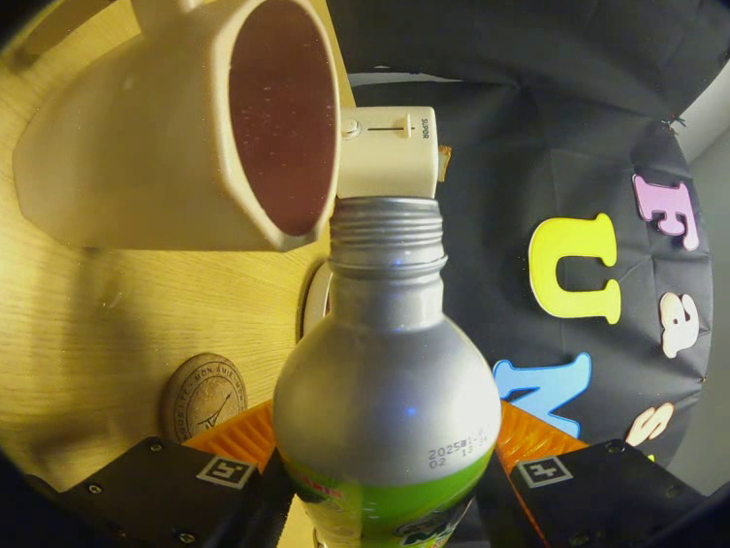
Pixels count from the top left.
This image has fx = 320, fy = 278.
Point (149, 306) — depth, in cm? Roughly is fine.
12

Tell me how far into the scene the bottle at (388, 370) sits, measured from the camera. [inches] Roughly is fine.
3

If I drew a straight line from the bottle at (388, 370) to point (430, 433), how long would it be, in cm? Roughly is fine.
2

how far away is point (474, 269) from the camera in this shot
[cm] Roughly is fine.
66

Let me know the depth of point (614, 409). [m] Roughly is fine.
0.56

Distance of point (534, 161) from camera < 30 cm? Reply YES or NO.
NO

